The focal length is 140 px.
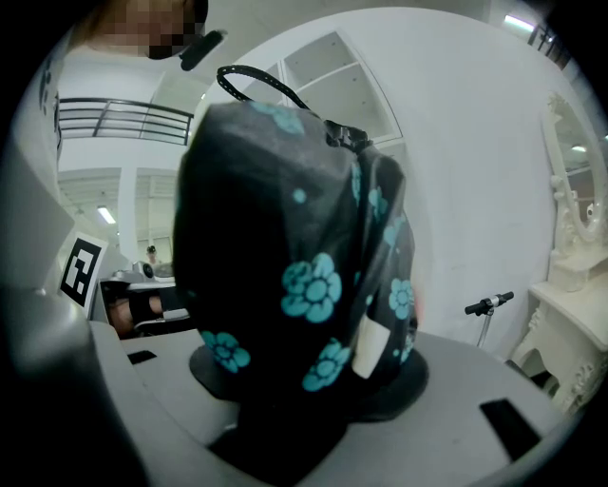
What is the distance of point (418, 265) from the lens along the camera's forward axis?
497mm

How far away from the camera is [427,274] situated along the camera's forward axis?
1.467ft

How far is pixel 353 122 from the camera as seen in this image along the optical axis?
583mm

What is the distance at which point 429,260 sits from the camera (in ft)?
1.44

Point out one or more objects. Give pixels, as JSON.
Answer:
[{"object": "umbrella", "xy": [285, 276]}]
